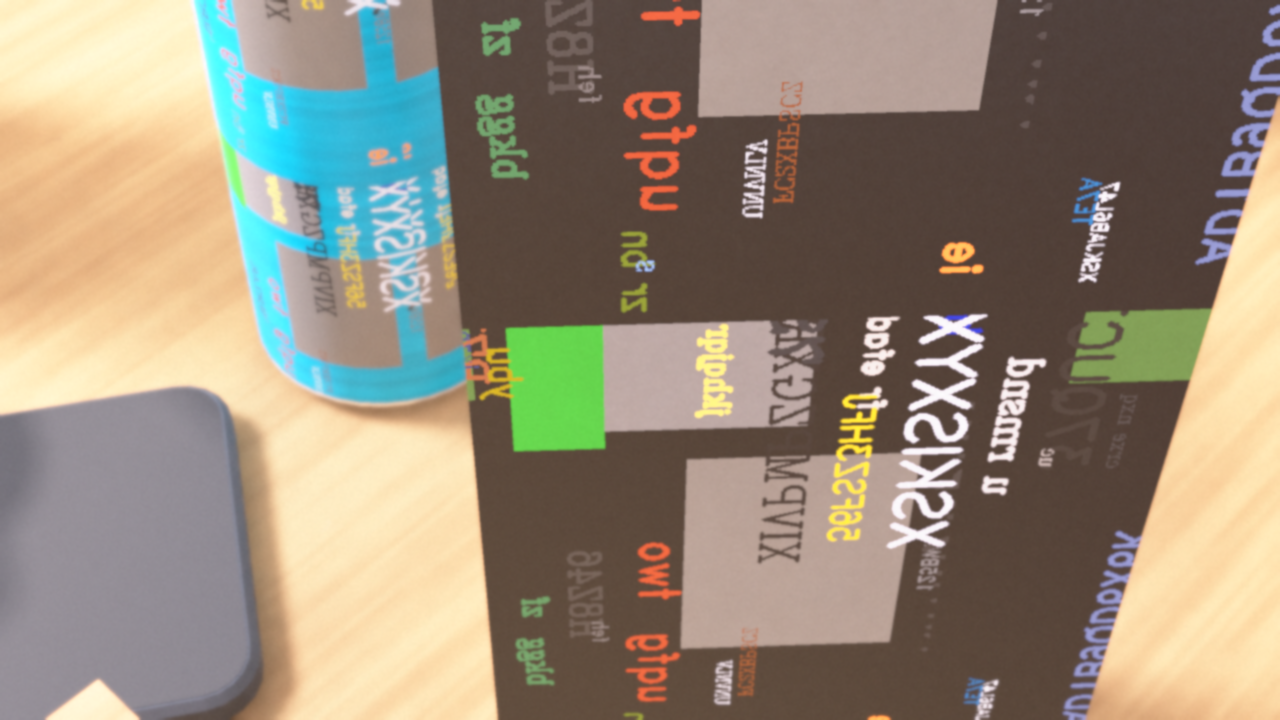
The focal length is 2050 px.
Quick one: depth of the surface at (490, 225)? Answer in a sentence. Measured from the camera, the surface at (490, 225) is 18.9 cm away.
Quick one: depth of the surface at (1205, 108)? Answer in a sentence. Measured from the camera, the surface at (1205, 108) is 18.2 cm away.
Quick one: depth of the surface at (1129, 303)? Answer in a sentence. Measured from the camera, the surface at (1129, 303) is 20.1 cm away.
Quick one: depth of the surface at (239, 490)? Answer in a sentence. Measured from the camera, the surface at (239, 490) is 38.3 cm away.
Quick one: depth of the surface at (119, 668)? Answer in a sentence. Measured from the camera, the surface at (119, 668) is 35.5 cm away.
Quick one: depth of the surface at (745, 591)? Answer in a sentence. Measured from the camera, the surface at (745, 591) is 23.5 cm away.
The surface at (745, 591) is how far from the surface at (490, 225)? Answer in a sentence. The real-world distance between the surface at (490, 225) and the surface at (745, 591) is approximately 6.5 cm.
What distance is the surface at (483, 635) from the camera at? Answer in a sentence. In camera coordinates, the surface at (483, 635) has a depth of 37.0 cm.
